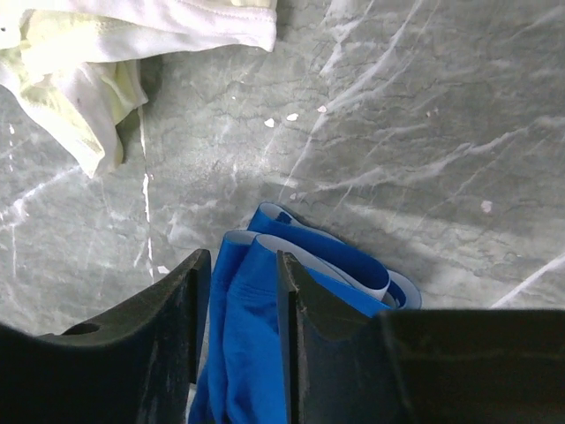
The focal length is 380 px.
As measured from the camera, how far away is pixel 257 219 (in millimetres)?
180

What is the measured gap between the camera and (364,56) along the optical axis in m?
0.14

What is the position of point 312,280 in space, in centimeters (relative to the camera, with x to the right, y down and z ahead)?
(0.8, 1.9, 11.0)

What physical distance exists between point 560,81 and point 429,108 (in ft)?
0.13

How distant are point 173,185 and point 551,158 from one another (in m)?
0.17

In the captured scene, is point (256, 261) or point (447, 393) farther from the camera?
point (256, 261)

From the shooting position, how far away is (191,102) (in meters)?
0.18

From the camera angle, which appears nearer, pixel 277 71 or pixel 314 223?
pixel 277 71

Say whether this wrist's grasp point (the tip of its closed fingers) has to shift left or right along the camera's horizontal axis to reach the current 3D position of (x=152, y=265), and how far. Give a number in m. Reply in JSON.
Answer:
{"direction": "left", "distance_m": 0.067}

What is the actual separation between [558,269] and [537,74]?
0.249ft

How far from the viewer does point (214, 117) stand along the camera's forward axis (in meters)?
0.18

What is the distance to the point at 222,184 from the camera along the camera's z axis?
0.19 metres

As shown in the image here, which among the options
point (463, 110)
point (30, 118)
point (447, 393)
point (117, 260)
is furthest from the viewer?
point (117, 260)

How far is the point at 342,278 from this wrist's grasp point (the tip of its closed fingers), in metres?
0.05

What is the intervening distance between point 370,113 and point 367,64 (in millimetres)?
18

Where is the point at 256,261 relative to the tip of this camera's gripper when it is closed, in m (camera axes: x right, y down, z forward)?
(0.003, 0.004, 0.022)

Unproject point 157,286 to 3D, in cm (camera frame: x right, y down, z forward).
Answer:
(-3.5, 2.1, 10.4)

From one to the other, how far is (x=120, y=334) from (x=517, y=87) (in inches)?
5.57

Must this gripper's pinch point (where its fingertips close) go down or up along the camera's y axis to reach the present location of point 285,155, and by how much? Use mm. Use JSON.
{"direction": "up", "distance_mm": 43}

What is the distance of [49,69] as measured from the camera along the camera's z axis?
0.16 m

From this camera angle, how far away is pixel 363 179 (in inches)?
6.50

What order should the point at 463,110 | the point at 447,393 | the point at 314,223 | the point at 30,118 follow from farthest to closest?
1. the point at 30,118
2. the point at 314,223
3. the point at 463,110
4. the point at 447,393

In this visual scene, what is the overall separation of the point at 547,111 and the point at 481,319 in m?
0.13

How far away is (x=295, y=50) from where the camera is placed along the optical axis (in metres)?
0.15

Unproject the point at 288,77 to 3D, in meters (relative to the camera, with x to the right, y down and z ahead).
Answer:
(0.002, -0.055, 0.156)

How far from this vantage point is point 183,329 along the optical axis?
0.10 metres
